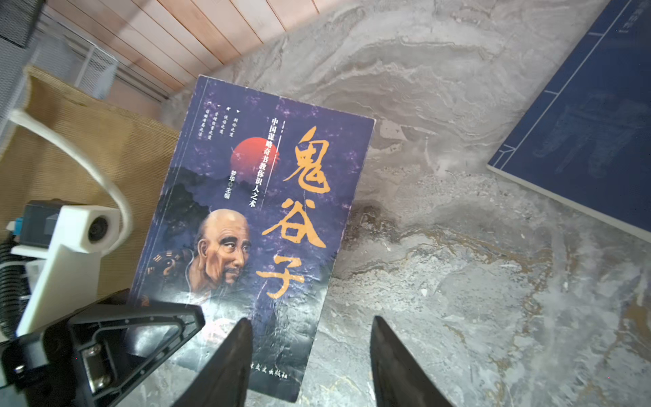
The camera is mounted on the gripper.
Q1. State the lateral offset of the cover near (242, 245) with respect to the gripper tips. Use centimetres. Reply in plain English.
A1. Seen from the wrist camera, the cover near (242, 245) is offset from the fingertips by 5.1 cm left.

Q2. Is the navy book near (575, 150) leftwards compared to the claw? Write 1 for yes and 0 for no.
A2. 0

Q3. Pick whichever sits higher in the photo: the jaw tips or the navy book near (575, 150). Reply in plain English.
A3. In the photo, the navy book near (575, 150) appears higher than the jaw tips.

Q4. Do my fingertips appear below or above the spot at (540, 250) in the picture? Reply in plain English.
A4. In the picture, the fingertips are below the spot at (540, 250).

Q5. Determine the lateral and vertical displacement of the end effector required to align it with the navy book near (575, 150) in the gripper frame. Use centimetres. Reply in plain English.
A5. To center the navy book near (575, 150) on the tool axis, the gripper moves 19.1 cm right and 4.4 cm up.

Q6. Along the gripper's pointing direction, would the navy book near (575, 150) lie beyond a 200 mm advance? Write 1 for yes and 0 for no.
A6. 0

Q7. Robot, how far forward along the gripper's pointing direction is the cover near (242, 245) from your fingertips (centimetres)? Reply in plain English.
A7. Only counting the approach direction, the cover near (242, 245) is forward of the fingertip plane by 6.9 cm.

